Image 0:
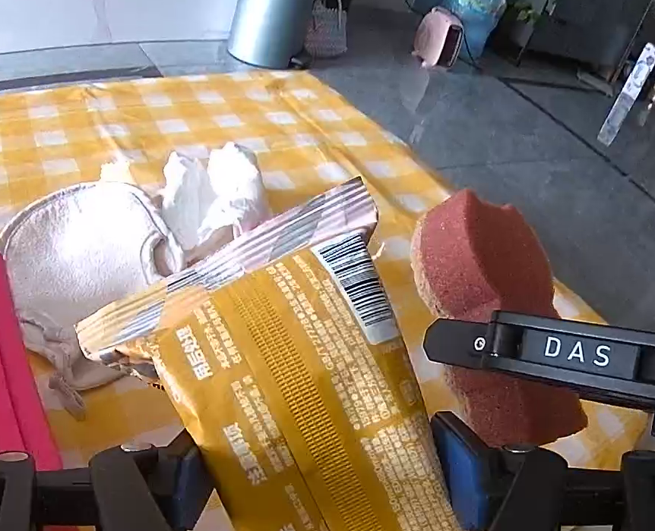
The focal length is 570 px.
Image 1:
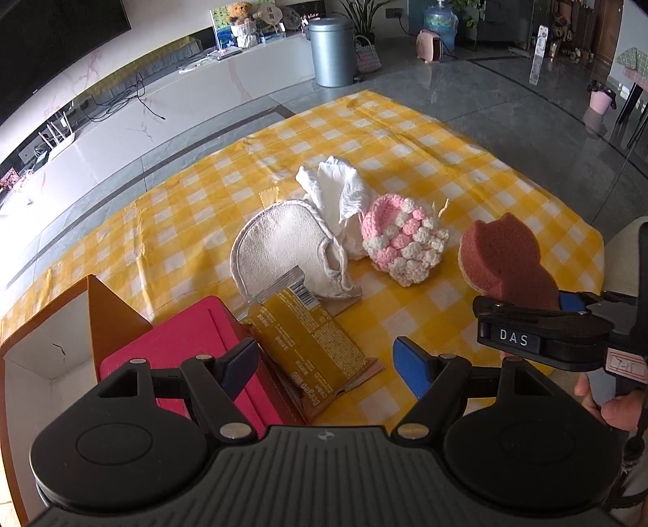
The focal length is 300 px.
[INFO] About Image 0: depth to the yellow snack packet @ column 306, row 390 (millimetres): 122
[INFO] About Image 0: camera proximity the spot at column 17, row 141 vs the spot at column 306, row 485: spot at column 306, row 485
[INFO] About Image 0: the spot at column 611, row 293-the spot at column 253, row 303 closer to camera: spot at column 253, row 303
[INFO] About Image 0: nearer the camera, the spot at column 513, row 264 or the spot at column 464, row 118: spot at column 513, row 264
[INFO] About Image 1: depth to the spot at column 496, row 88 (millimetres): 1438
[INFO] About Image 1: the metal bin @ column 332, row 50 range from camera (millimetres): 1296
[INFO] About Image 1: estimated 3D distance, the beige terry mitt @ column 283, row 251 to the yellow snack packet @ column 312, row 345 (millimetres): 125
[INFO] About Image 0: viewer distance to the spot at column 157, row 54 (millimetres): 1590
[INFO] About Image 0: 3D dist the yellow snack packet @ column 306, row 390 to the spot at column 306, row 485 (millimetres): 21
